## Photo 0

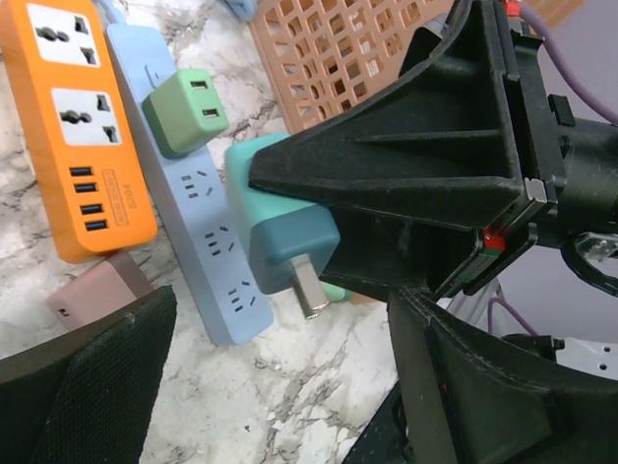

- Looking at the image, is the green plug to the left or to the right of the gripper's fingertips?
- Left
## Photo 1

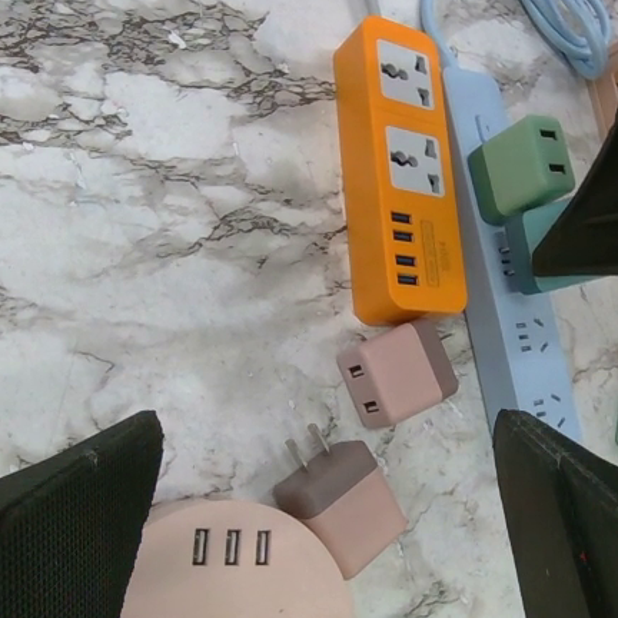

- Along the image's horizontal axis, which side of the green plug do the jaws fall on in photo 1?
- Left
